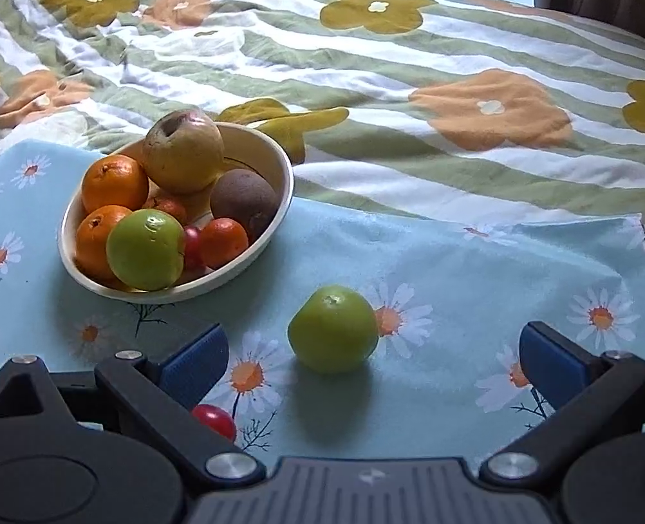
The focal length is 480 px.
(1) Where along the depth axis is the spot at (480,113), counting from the camera?
A. 66in
B. 44in
C. 29in
Solution: C
(2) Camera distance of the spot at (103,291)?
A. 12in
B. 7in
C. 5in
Solution: A
(3) Less than 4.7in from the camera: is that where the spot at (410,380) is?
A. Yes
B. No
Solution: B
(4) Please report the distance between the lens and the spot at (85,337).
A. 52in
B. 26in
C. 13in
Solution: C
(5) How far into the scene is the spot at (218,49), counting from the camera?
A. 39in
B. 75in
C. 20in
D. 11in
Solution: A
(6) What distance is the spot at (387,245) from the camera at?
A. 8in
B. 14in
Solution: B
(7) Give me the depth of the spot at (10,230).
A. 9in
B. 5in
C. 30in
D. 16in
Solution: D
